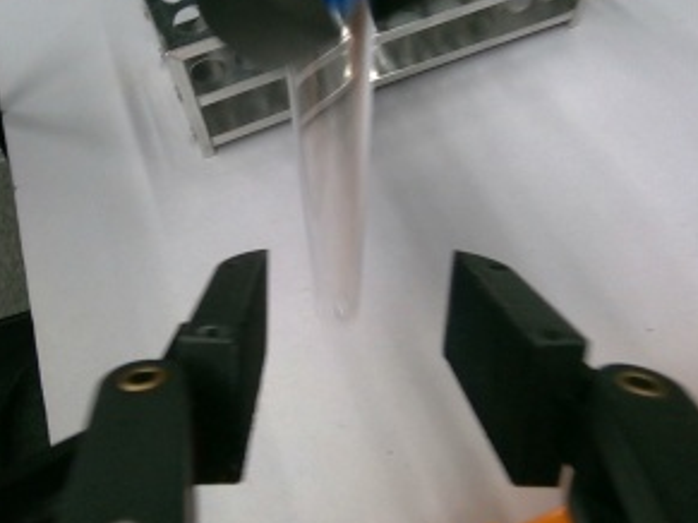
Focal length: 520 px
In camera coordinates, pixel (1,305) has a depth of 95.2 cm.
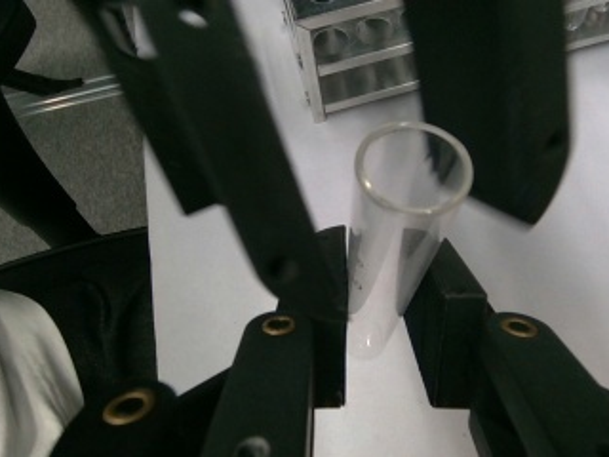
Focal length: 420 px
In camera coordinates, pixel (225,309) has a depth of 21.2 cm.
